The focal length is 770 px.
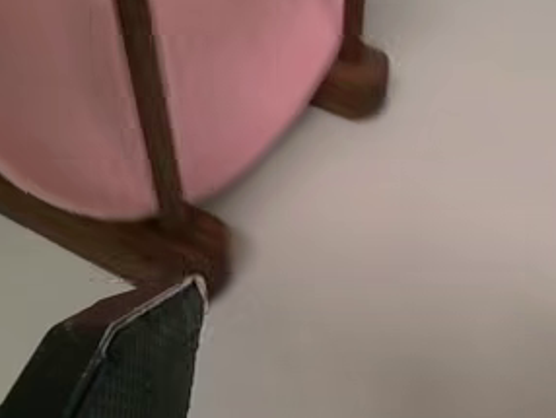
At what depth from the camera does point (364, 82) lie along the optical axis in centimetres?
26.7

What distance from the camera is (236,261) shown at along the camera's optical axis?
236mm

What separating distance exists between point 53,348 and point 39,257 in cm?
17.8

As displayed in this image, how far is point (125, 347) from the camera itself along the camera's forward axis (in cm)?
7.7

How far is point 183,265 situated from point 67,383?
15.0cm

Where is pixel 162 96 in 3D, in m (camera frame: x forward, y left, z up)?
(0.193, 0.027, 0.027)

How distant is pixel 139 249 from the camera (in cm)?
22.2

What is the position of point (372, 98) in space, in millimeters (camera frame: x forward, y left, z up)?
(272, -34, 39)

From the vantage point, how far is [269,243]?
0.786ft

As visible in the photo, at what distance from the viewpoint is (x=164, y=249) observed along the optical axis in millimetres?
221

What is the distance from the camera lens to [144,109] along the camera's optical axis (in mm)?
193

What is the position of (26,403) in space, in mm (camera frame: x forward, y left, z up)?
(69, 21, -17)

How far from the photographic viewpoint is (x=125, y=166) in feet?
0.69

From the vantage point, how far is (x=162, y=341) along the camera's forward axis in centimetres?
8.7
